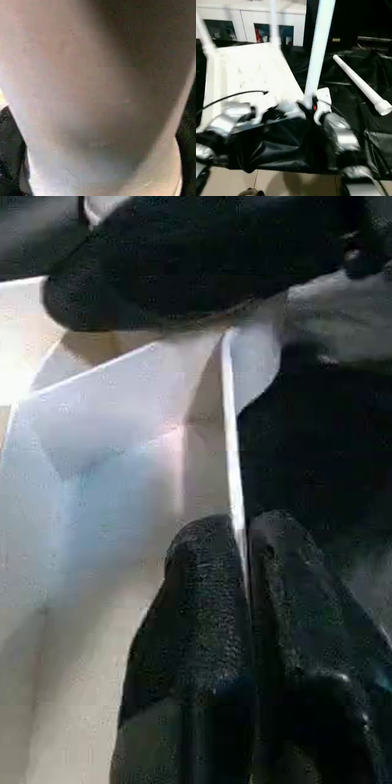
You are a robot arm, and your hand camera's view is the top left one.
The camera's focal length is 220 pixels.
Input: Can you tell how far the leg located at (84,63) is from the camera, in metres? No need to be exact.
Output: 0.04
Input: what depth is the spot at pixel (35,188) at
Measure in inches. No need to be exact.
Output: 3
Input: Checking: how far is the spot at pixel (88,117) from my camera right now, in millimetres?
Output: 52
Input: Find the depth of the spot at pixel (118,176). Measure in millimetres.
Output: 66
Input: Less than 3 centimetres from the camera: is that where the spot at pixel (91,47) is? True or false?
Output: false
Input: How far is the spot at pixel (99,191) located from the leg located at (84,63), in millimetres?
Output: 44
